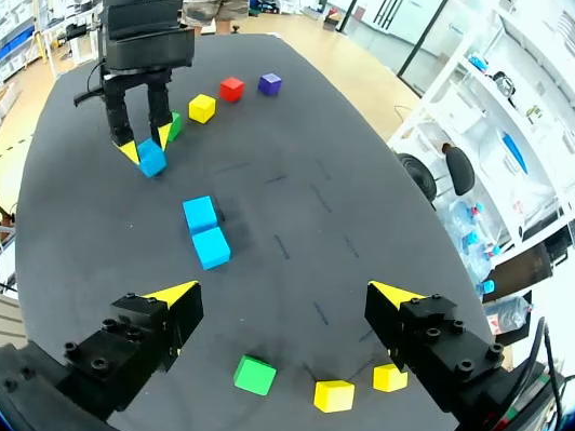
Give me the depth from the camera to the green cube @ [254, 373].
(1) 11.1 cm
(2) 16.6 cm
(2)
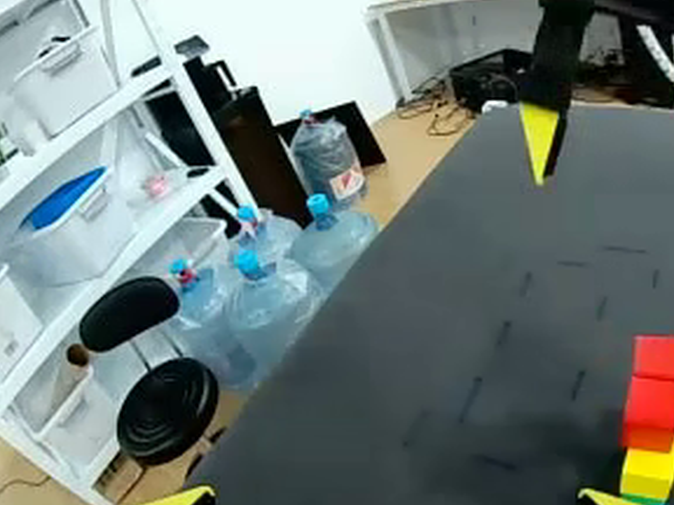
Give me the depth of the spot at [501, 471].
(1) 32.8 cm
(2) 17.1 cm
(1)
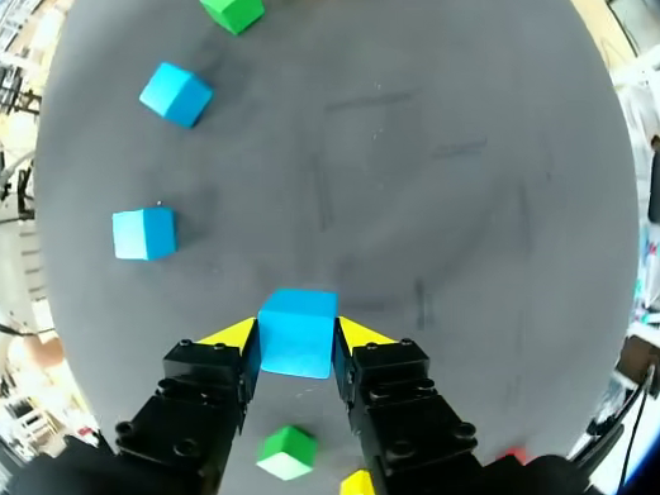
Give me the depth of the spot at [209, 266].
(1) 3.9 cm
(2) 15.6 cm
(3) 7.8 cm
(2)
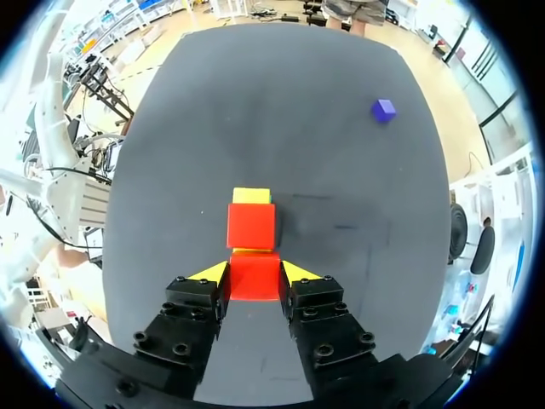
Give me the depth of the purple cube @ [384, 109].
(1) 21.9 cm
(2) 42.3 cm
(1)
